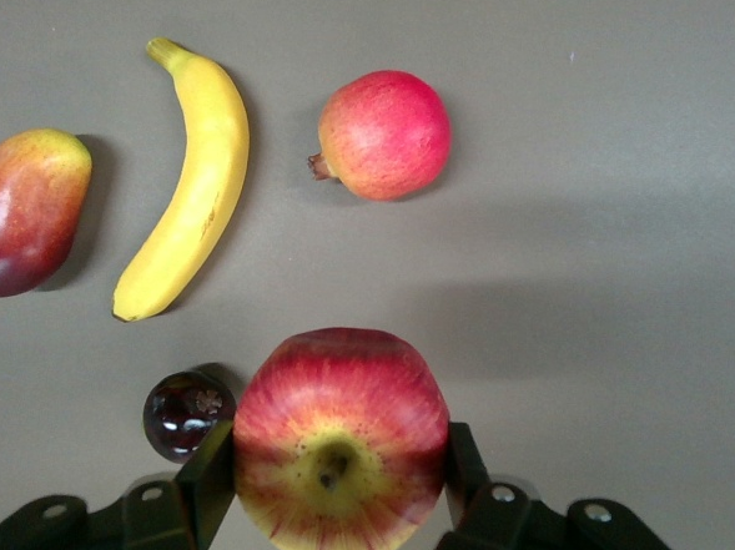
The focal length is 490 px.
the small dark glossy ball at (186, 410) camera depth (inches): 12.3
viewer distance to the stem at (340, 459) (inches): 5.3
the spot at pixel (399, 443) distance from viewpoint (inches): 5.2
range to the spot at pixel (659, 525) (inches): 14.0
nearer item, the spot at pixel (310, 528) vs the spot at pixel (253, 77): spot at pixel (310, 528)
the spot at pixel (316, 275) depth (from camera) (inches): 13.6
